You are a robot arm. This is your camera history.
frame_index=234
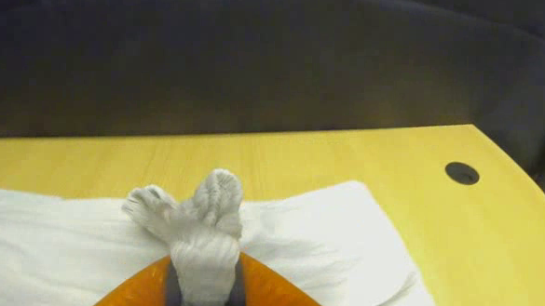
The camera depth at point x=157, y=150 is 50.8cm.
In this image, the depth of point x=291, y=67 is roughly 45.0cm.
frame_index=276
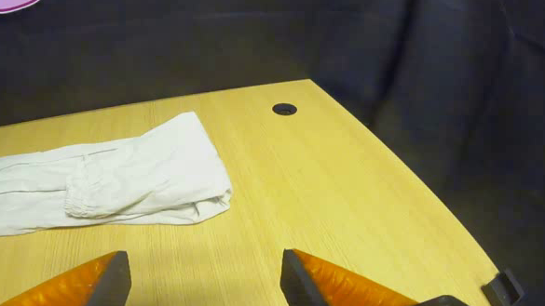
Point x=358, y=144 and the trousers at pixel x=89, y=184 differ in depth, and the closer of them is the trousers at pixel x=89, y=184.
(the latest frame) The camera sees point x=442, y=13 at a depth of 59.7cm.
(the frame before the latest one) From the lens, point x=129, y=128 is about 49.1cm away.
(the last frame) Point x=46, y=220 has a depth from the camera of 34.8cm.
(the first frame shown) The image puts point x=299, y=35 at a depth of 40.9cm.
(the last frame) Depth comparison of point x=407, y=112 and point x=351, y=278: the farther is point x=407, y=112.
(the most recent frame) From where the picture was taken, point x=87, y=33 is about 44.9cm away.
